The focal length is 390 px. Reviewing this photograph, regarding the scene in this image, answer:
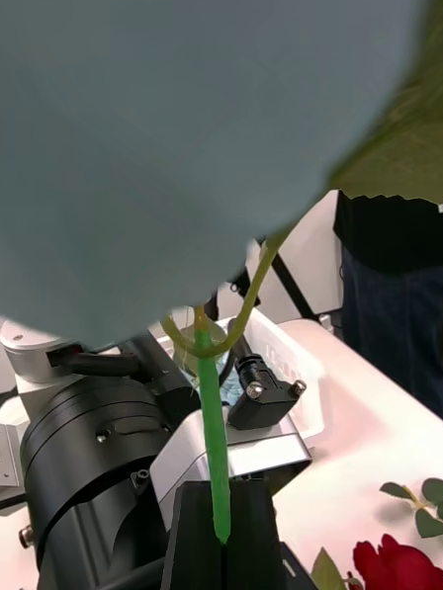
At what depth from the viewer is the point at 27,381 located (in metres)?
0.243

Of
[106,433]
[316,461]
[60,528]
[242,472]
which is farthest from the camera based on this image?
[316,461]

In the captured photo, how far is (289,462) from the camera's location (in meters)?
0.122

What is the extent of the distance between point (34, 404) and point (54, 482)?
0.077m

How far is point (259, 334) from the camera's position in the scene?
2.297 feet

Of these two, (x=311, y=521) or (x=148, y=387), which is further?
(x=311, y=521)

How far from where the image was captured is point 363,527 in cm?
43.7

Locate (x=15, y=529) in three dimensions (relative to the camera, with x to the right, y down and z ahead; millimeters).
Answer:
(-275, 313, 506)

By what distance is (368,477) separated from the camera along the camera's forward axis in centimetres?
49.7

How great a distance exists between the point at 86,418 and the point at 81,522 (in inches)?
2.12

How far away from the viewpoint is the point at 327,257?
2.402 meters

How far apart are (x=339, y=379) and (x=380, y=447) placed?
0.171 metres

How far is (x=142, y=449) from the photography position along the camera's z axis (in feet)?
0.587

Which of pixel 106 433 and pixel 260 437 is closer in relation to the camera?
pixel 260 437

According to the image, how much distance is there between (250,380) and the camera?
120 millimetres

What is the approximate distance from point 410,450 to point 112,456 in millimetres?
489

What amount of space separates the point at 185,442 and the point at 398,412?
0.573 meters

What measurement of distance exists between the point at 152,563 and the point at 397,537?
1.316 ft

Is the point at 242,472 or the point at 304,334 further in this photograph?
the point at 304,334

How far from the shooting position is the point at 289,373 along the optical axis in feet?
2.008

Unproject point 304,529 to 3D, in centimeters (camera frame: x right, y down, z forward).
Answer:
(9.6, 27.2, 44.6)

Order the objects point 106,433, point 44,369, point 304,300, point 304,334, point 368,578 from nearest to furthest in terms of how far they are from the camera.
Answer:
1. point 106,433
2. point 44,369
3. point 368,578
4. point 304,334
5. point 304,300

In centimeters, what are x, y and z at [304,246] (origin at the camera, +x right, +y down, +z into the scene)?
(49.1, -28.9, 233.0)
